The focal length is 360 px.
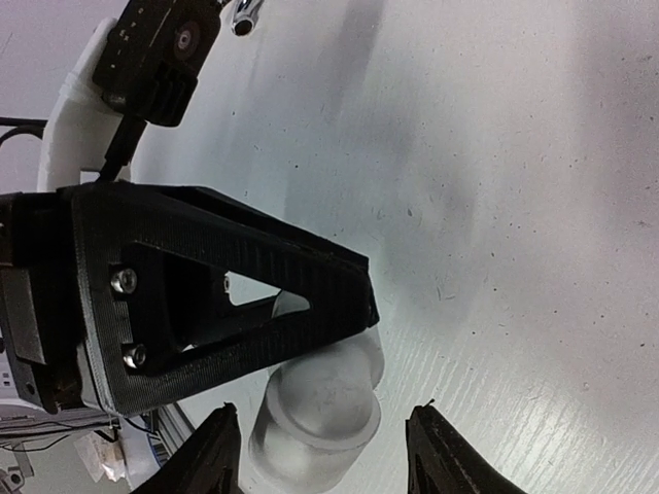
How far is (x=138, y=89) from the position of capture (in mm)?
94

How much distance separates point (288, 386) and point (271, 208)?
16.3cm

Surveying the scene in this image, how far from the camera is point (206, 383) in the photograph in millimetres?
87

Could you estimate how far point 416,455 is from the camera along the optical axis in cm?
8.2

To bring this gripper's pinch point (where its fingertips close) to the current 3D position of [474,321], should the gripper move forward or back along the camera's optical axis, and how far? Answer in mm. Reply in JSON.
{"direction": "forward", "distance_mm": 43}

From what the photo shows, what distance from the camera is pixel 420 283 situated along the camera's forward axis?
156 millimetres

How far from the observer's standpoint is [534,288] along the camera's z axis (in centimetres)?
11.8

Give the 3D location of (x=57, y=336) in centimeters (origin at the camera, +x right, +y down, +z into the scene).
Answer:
(-7.2, 2.4, 7.6)

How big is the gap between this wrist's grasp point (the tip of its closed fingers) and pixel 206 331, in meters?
0.061

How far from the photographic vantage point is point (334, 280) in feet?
0.289

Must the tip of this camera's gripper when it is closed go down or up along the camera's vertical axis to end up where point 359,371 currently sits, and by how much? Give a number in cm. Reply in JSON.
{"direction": "up", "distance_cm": 1.8}

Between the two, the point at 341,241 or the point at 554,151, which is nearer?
the point at 554,151

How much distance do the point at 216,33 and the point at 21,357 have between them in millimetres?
131

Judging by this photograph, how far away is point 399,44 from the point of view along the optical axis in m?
0.161

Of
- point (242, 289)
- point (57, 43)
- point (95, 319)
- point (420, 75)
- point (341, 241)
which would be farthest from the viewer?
point (57, 43)

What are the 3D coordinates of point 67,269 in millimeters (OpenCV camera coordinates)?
(-69, 6, 80)

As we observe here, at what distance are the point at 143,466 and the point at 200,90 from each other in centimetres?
66.2

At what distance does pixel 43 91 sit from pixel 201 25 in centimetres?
51.7

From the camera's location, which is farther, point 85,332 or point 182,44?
point 182,44

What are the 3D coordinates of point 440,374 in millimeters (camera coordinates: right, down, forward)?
(53, 57, 147)

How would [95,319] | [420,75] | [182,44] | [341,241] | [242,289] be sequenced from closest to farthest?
[95,319], [182,44], [420,75], [341,241], [242,289]

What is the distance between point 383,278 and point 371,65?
0.374ft

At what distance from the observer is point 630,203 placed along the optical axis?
0.091 meters

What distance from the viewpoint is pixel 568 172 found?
0.354 ft

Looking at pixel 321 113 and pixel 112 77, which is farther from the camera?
pixel 321 113

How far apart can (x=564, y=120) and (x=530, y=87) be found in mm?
20

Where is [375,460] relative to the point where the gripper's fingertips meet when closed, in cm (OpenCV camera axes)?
(2.7, 6.7, 7.7)
